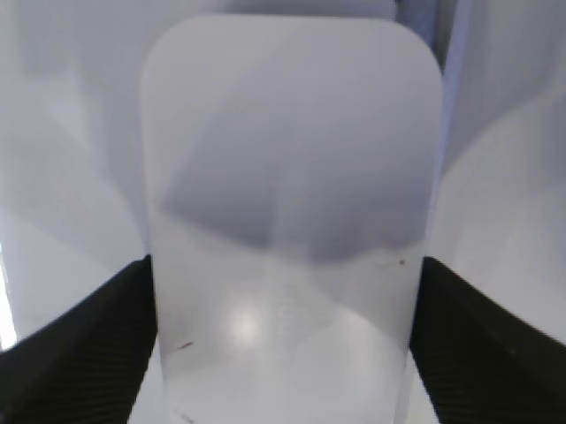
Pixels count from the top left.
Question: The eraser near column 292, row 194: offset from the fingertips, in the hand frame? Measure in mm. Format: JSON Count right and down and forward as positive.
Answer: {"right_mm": 2, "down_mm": -35, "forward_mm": -16}

